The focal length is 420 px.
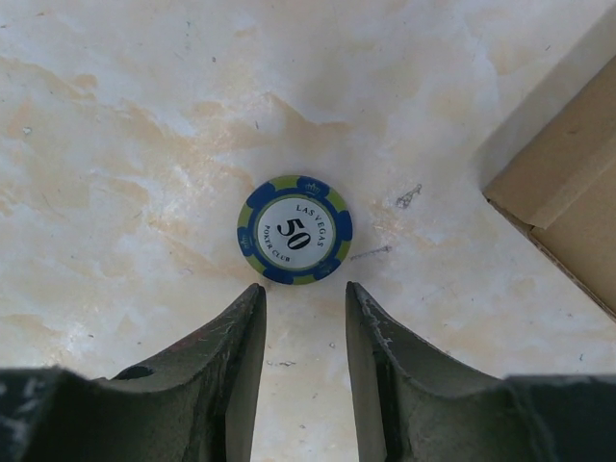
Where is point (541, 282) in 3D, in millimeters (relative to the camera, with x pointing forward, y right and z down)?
(154, 88, 19)

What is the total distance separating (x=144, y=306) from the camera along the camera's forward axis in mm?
157

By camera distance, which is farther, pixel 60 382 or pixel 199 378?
pixel 199 378

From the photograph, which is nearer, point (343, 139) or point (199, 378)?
point (199, 378)

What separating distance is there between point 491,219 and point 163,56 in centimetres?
12.1

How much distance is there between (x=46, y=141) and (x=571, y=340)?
205 mm

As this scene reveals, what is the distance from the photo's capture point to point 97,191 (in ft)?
0.46

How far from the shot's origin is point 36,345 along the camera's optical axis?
0.16m

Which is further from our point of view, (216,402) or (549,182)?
(549,182)

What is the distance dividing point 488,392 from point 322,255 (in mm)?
107

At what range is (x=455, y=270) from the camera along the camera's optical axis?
5.98 inches

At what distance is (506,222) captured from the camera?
146mm

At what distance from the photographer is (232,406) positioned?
0.300ft

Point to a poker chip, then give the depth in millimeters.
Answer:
[296,229], 143 millimeters

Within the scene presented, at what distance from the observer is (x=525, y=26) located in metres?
0.12

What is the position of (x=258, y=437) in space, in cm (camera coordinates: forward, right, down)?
(18.0, -2.1, 9.0)

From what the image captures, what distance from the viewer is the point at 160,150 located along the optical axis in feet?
0.45
